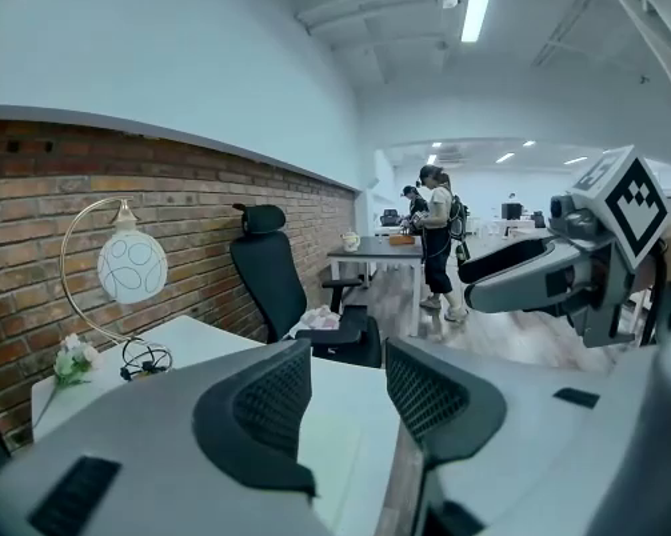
Q1. Could you estimate how far the point at 351,164 is from the camera? Roughly is fine.
A1. 2241 millimeters

Q2. I'm trying to figure out how much farther back the point at 282,80 is than the point at 276,404. Any idea? Roughly is fine.
A2. 840 millimeters

Q3. Distance between the point at 283,374 and the point at 351,164 please
Roughly is fine.
A3. 2528 millimeters

Q4. How far into the scene is the point at 283,374, counting from the camera? Roughly is fine.
A4. 84 millimeters

Q5. Guess how far the point at 168,184 is from the lens. Roughly is fine.
A5. 613 millimeters

Q6. What is the depth value of the point at 342,211? Roughly is fine.
A6. 2383 millimeters

Q7. camera to the point at 230,364 distance pls
Roughly is fine.
A7. 74 millimeters

